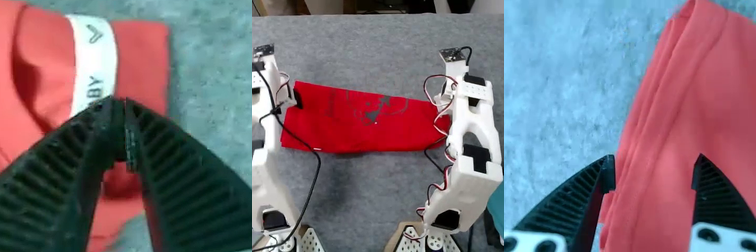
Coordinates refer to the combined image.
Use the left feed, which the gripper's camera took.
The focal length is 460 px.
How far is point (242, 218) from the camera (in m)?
0.088
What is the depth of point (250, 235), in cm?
8.4
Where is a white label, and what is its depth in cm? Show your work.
Position in the image: (92, 69)
Edges: (90, 16), (94, 100)
Apparent size = √((94 - 90)² + (100 - 16)²) = 84 px
True size ≈ 2.3 cm
Depth = focal length · true size / apparent size = 460 · 2.3 / 84 = 12.6 cm
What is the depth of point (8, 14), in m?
0.122
